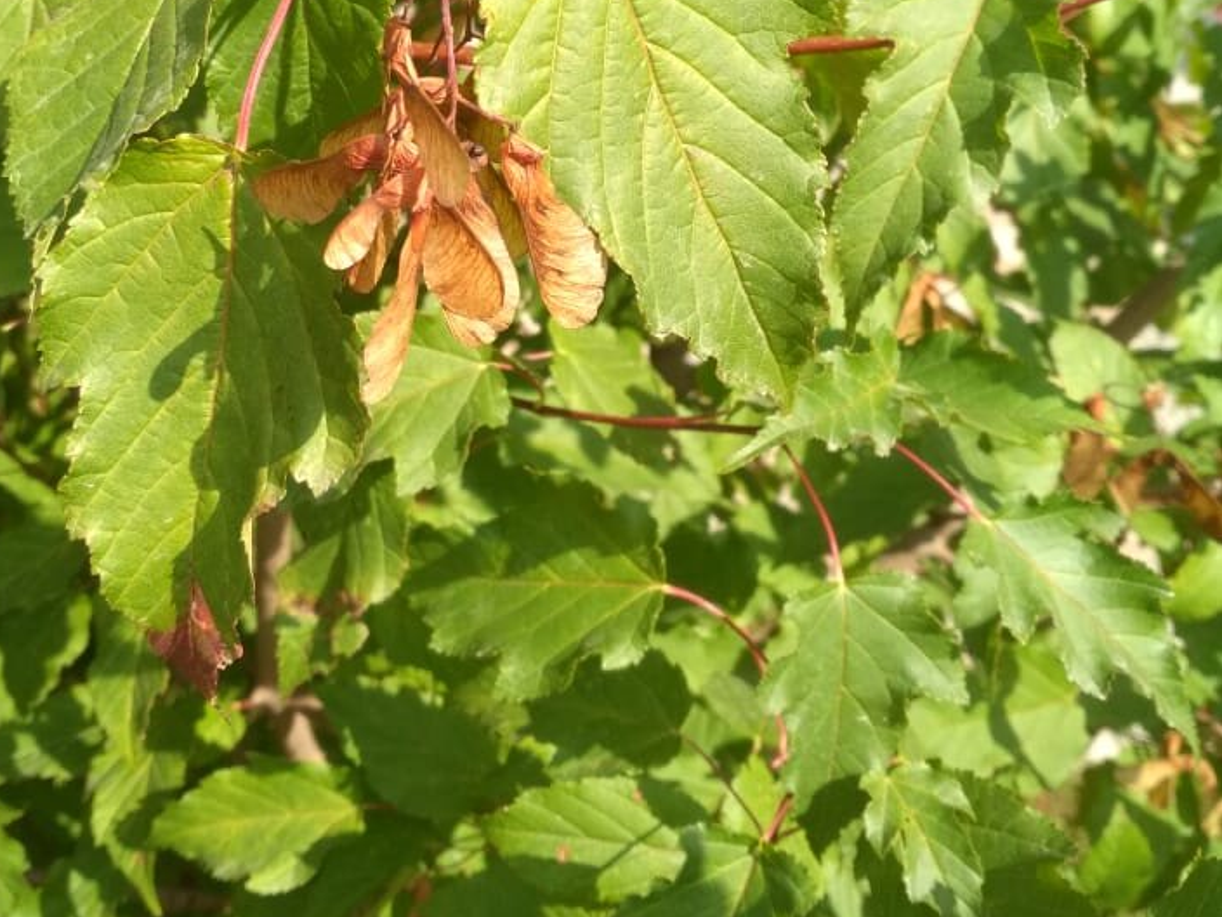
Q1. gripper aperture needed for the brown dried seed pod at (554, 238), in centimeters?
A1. 0.8 cm.

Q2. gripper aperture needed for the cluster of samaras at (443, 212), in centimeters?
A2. 3.8 cm.

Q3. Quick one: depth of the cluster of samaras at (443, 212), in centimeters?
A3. 24.1 cm.

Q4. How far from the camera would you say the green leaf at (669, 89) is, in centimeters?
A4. 24.7 cm.

